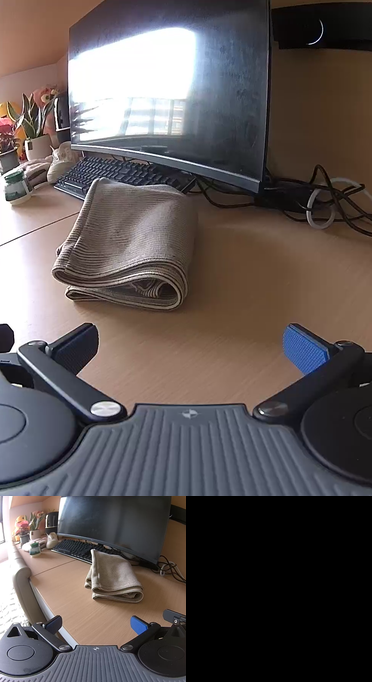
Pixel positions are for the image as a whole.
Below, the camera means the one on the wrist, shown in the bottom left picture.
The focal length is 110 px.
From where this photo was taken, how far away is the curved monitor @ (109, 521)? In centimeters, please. 41.8
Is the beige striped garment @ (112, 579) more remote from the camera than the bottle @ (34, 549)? Nope
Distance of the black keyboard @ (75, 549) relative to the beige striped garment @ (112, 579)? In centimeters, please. 34.6
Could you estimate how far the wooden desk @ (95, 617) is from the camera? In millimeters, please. 267
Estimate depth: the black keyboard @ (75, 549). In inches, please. 22.2
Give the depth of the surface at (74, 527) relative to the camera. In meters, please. 0.574
